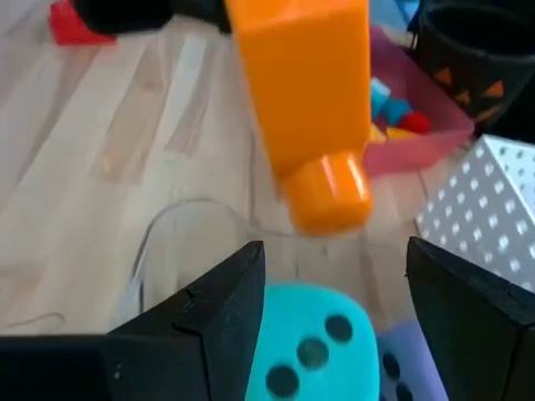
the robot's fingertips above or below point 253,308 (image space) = above
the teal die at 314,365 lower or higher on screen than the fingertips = lower
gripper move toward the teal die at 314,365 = 1 centimeter to the left, then 9 centimeters down, then 5 centimeters forward
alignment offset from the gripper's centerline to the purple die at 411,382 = 5 centimeters to the right, then 12 centimeters down
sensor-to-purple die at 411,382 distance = 21 centimeters
